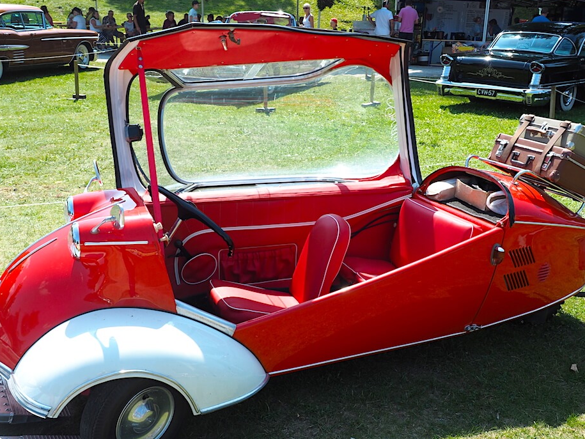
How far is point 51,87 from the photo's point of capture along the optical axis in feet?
44.2

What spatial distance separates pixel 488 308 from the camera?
365 cm

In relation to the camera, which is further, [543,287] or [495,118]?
[495,118]

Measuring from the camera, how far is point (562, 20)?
60.8 feet

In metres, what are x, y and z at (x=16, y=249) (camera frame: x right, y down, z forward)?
(-2.30, 0.25, 5.26)

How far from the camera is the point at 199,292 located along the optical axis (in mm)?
3886

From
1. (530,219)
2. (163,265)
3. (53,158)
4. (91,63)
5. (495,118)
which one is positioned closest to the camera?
(163,265)

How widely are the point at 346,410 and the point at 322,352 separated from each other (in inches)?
13.9

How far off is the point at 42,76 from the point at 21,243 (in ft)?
34.8

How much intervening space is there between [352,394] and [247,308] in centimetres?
76

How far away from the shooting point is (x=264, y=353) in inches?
120

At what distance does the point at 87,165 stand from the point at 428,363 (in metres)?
5.57

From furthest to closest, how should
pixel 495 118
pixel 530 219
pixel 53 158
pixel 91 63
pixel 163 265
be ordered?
pixel 91 63 > pixel 495 118 > pixel 53 158 > pixel 530 219 > pixel 163 265

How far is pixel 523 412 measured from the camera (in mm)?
3300

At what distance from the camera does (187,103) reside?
3989 mm

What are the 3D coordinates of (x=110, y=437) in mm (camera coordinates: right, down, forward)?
(-794, 954, 2723)

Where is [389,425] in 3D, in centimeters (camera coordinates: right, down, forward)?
(50, 106, 319)

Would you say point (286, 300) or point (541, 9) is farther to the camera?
point (541, 9)

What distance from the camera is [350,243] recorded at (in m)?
4.23

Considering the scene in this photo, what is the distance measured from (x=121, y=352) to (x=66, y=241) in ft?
2.16

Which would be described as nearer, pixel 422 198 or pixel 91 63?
pixel 422 198

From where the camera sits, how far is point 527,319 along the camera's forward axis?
4.03m

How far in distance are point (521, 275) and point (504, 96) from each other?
25.1 ft
